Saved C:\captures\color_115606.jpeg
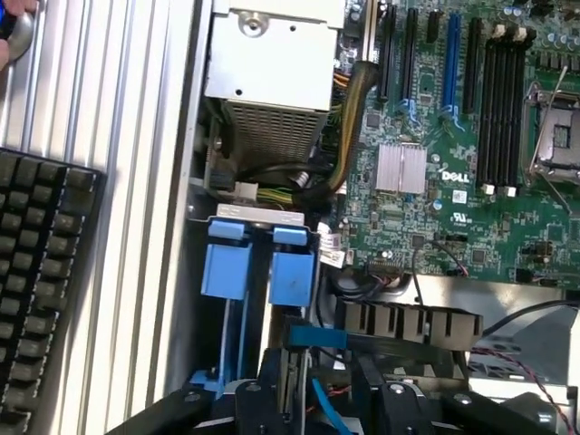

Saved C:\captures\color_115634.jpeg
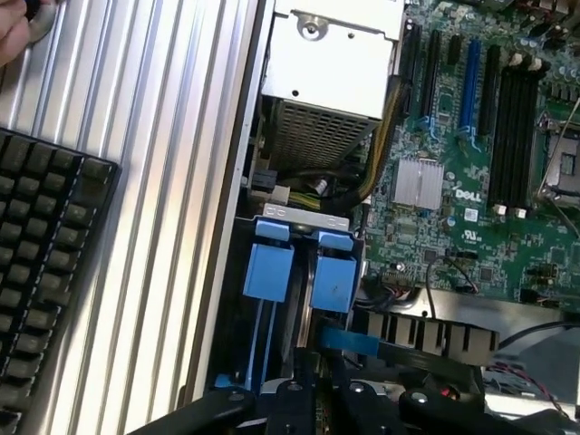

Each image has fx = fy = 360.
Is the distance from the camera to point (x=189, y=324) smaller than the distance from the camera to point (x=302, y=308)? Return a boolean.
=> False
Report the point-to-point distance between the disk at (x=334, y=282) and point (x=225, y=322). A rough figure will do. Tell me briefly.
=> Roughly 7cm.
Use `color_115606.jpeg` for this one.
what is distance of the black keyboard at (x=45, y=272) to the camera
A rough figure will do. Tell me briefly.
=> The depth is 29cm.
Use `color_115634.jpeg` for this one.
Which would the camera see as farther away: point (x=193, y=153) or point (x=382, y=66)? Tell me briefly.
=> Point (x=193, y=153), I'd say.
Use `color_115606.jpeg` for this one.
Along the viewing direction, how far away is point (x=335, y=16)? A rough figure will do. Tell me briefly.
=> It's about 18cm away.
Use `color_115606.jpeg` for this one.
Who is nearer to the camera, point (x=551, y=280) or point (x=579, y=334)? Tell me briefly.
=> Closer: point (x=579, y=334)
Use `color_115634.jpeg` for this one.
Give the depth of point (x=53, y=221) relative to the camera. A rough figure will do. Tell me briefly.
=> Roughly 28cm.
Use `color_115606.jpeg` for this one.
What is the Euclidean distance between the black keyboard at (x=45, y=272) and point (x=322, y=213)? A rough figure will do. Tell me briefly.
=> About 23cm apart.
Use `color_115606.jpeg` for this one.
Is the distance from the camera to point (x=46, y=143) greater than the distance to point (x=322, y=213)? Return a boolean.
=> True
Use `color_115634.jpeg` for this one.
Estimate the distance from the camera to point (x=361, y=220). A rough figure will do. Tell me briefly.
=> It's about 27cm away.
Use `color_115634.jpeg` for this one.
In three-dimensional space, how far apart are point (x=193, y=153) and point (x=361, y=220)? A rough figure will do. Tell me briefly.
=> 17cm
